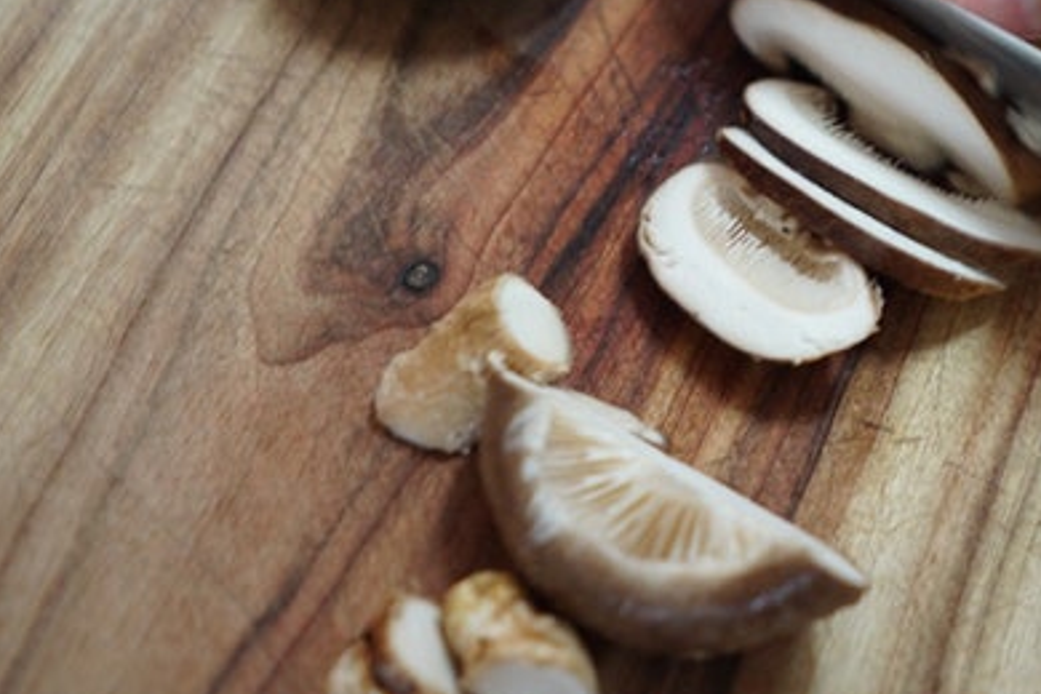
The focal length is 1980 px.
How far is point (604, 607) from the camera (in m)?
0.252
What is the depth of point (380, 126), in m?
0.303
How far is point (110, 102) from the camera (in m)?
0.300
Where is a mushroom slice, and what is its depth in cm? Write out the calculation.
Location: (644, 532)
Edges: (481, 444), (810, 620)
Size in pixels = √((810 − 481)² + (620 − 444)²) = 373 px
Physical size ≈ 4.8 cm
Distance = focal length × physical size / size in pixels = 1980 × 4.8 / 373 = 25.5 cm
